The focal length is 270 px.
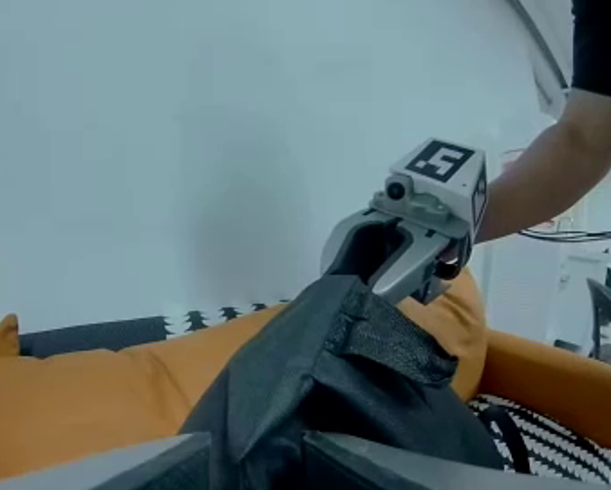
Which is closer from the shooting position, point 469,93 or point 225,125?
point 225,125

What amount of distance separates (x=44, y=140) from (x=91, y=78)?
13.4 centimetres

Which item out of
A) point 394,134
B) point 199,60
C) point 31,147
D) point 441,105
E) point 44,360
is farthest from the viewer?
point 441,105

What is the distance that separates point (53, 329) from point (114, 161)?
29.9cm

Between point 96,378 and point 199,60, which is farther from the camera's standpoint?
point 199,60

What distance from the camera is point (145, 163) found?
41.9cm

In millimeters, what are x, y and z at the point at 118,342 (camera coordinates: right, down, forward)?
(-291, 144, 343)

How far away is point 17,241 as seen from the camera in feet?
0.984

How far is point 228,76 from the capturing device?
1.649ft

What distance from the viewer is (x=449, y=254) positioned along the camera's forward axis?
263mm

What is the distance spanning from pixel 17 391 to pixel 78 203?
1.015 feet

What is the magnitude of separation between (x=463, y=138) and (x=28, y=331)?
134.3 centimetres

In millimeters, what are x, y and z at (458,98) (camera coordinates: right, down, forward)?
(573, -558, 960)

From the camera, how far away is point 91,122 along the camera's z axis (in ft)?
1.209

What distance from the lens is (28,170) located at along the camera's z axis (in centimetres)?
31.2

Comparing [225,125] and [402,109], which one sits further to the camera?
[402,109]

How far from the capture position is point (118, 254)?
1.280 ft

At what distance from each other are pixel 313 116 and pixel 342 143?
92mm

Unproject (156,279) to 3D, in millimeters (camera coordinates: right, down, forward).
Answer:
(-255, 52, 423)

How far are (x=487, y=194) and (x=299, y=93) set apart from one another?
45.7cm

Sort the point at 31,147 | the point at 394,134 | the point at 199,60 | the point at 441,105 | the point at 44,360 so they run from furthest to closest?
the point at 441,105
the point at 394,134
the point at 199,60
the point at 31,147
the point at 44,360

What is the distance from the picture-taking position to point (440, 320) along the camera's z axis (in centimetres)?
53.3

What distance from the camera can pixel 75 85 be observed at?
0.351 m
